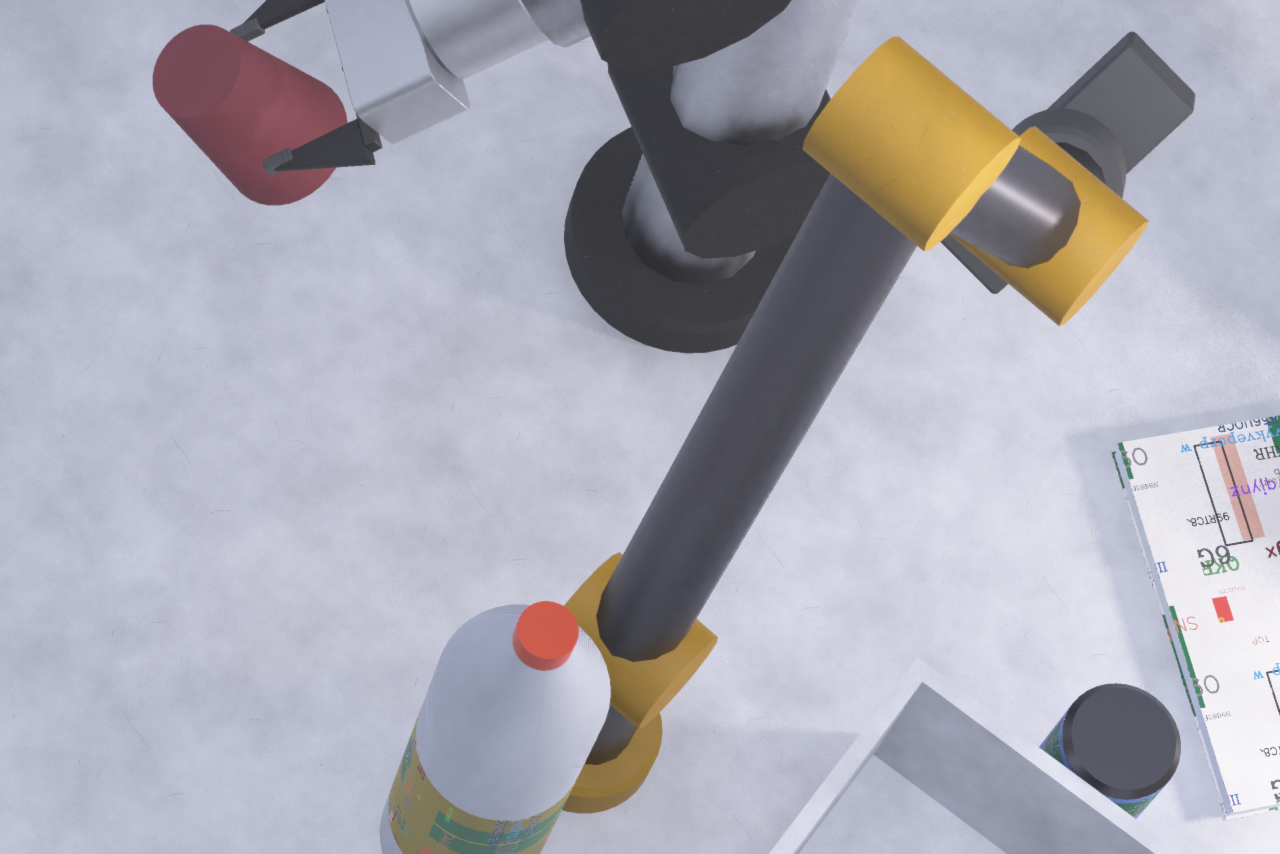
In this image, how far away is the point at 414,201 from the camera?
2.499m

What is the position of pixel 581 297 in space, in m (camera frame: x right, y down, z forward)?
(-0.034, -0.075, 2.492)

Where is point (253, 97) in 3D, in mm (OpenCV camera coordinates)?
(-187, -159, 2080)

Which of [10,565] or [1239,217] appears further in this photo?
[1239,217]

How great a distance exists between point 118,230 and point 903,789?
0.548 metres

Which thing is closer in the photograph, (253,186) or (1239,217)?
(253,186)

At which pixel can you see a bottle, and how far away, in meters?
(499,735), 2.108 meters

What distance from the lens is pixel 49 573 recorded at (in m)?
2.366

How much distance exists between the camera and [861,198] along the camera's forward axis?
1.827 m

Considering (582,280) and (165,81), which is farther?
(582,280)

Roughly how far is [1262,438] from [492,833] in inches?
22.62

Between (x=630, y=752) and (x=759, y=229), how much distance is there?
29.7 cm

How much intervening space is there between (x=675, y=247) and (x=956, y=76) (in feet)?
0.855

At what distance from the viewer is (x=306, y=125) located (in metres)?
2.116

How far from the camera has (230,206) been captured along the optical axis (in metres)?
2.477

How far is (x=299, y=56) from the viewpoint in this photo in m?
2.524

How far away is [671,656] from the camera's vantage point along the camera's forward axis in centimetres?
220.2

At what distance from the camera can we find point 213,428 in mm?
2419
